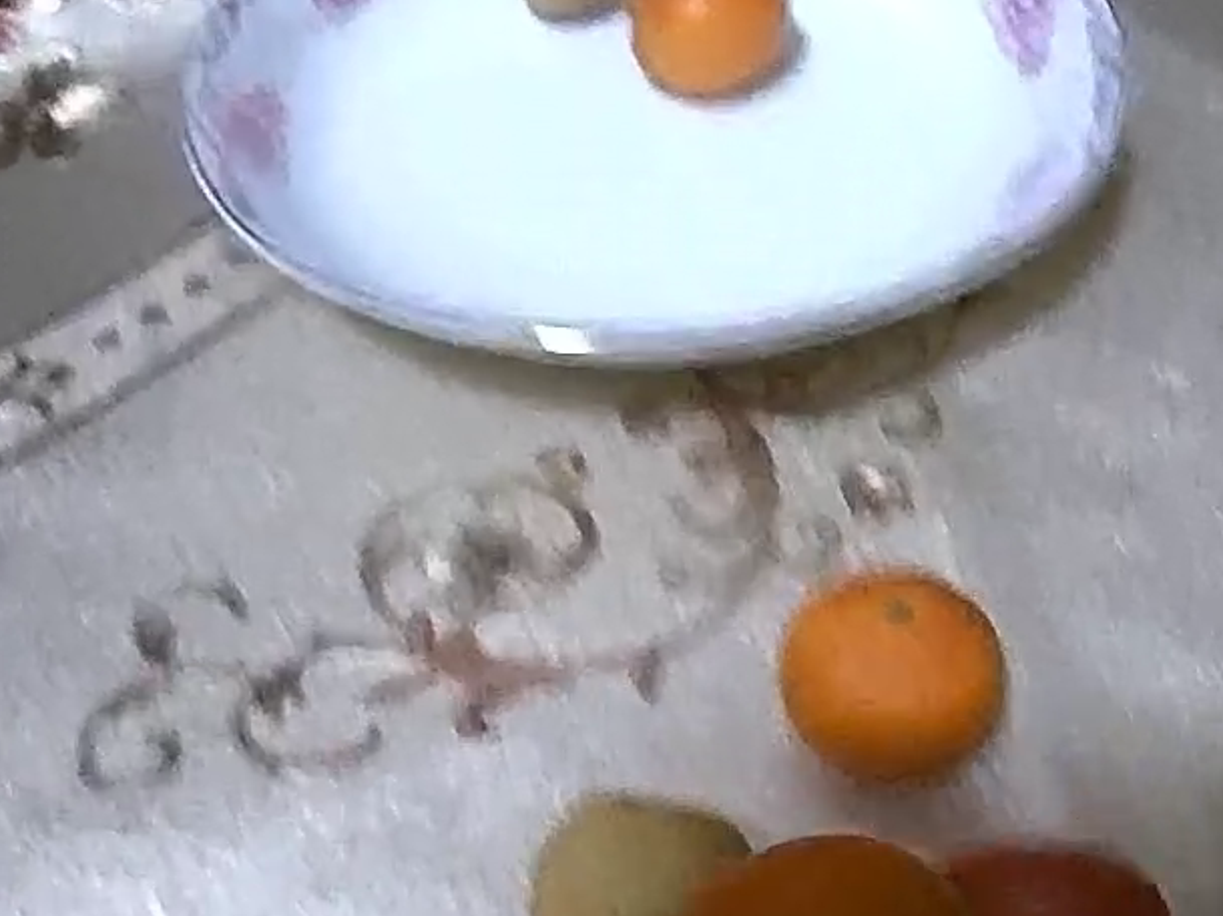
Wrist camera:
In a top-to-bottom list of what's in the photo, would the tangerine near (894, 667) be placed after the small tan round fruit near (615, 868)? No.
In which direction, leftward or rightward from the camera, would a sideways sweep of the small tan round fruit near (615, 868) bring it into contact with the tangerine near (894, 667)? Rightward.
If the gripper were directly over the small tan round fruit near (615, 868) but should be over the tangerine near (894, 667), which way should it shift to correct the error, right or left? Right.
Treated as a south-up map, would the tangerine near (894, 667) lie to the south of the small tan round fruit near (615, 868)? Yes.
